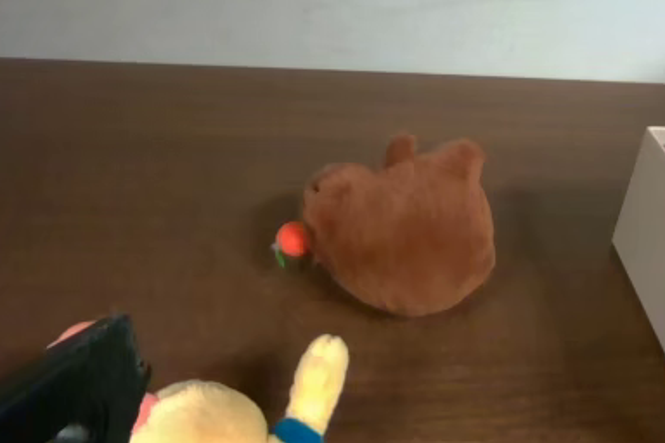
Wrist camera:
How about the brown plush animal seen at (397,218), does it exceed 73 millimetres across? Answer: Yes
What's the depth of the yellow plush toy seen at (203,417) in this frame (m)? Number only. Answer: 0.198
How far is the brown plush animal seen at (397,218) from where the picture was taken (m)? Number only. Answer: 0.298
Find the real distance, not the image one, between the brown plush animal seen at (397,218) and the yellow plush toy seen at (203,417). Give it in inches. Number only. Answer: 5.2
